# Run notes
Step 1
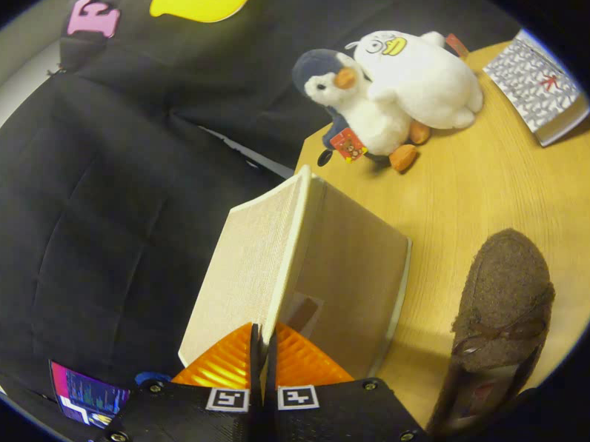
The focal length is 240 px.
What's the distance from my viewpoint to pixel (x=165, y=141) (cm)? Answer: Looks like 79.3cm.
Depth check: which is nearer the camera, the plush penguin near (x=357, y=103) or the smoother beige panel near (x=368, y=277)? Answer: The smoother beige panel is in front.
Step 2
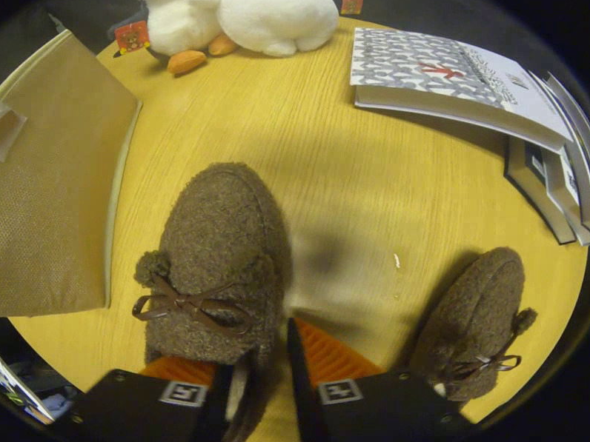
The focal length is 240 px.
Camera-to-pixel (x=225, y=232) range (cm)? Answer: Estimated at 12.7cm.
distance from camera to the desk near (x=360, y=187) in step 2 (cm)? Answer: About 19.6cm from the camera.
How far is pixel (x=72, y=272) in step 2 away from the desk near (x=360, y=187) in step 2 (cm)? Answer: ~25.5cm
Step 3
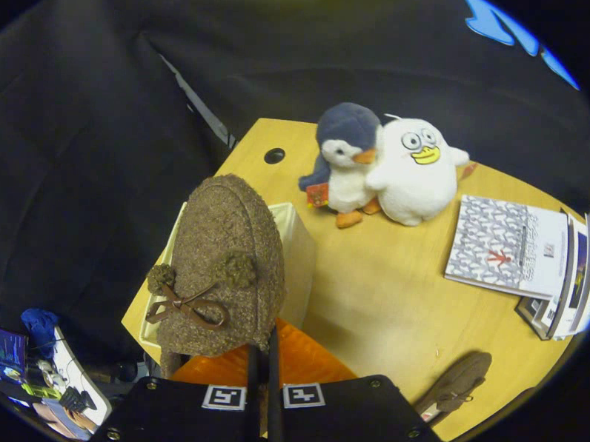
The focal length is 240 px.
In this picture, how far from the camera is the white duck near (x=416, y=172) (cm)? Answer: Roughly 31.8cm.
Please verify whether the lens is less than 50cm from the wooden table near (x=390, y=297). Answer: Yes.
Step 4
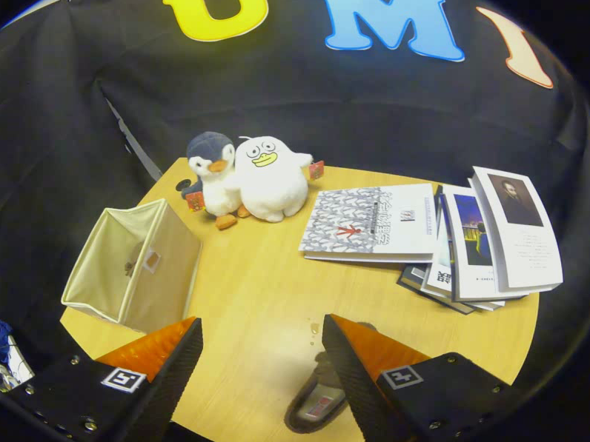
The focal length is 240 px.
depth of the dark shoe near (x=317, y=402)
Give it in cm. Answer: It's roughly 26.6cm from the lens.
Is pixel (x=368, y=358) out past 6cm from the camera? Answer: Yes.
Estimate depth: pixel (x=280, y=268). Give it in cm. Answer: Maybe 47.1cm.
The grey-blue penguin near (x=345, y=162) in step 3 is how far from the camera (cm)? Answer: Looks like 32.6cm.
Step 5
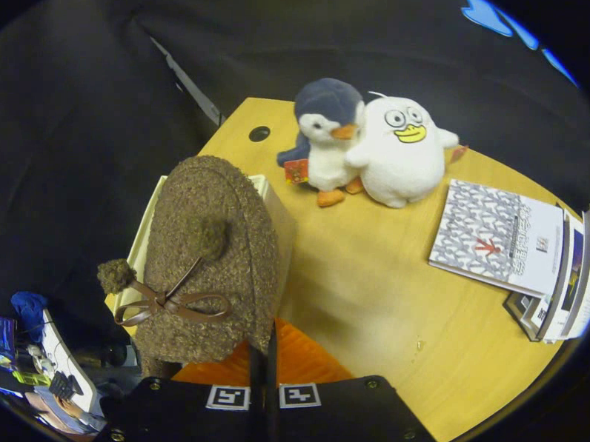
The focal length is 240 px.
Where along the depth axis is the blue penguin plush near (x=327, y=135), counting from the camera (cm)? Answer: 29.9cm.
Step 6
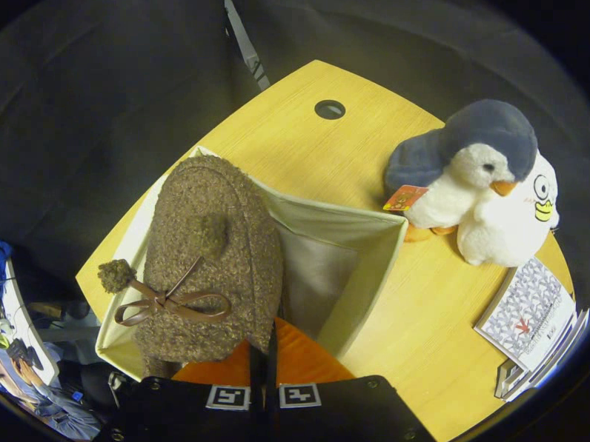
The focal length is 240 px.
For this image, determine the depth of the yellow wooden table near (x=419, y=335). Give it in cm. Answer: Maybe 28.2cm.
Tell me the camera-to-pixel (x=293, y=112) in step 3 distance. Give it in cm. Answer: Looks like 67.9cm.
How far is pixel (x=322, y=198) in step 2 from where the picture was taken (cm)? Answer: 19.5cm.
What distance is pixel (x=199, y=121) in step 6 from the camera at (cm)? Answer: Looks like 71.1cm.
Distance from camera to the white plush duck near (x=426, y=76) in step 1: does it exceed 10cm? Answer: Yes.
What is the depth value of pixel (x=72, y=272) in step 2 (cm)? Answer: It's 13.1cm away.
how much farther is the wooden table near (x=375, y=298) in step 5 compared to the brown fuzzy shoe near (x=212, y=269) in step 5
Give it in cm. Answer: The wooden table near (x=375, y=298) in step 5 is farther by 24.2cm.
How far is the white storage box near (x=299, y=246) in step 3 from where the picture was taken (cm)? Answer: 33.2cm or so.
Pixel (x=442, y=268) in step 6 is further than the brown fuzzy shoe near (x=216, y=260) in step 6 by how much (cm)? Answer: 19.0cm.
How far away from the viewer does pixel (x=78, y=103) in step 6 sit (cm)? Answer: It's 34.9cm away.
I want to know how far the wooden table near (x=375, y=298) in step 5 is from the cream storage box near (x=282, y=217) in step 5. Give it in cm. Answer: About 21.0cm apart.
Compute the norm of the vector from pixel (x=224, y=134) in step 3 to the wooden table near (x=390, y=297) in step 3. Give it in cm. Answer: They're about 104.9cm apart.
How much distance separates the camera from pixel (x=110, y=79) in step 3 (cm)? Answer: Roughly 45.8cm.
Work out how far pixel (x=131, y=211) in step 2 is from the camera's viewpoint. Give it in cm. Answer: Roughly 20.0cm.
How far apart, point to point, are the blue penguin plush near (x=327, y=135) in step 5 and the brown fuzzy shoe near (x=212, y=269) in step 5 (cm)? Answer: They're about 25.5cm apart.
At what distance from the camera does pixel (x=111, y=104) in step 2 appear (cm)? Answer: 16.7cm from the camera.
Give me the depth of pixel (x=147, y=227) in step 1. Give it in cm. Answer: Its depth is about 75.3cm.
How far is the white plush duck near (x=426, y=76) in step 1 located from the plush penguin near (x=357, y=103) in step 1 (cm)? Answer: Somewhere around 11.2cm.
